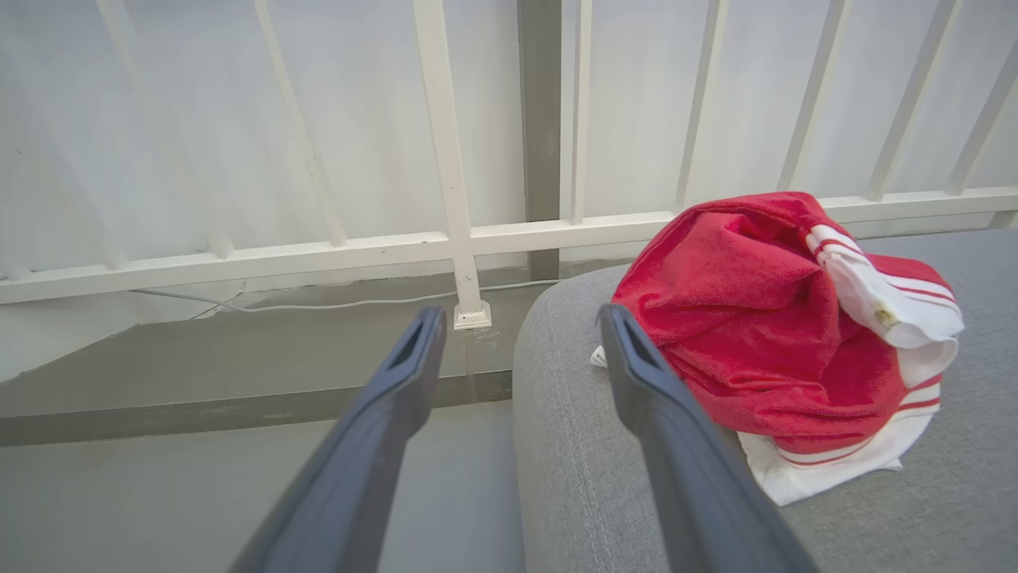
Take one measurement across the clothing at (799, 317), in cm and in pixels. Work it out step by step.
True span ≈ 17.2 cm
Opposite edges: (708, 203), (906, 450)
Apparent span = sqrt((906 - 708)^2 + (450 - 203)^2) = 317 px
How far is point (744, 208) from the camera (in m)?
0.21
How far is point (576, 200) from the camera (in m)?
0.66
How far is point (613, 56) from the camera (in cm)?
77.1
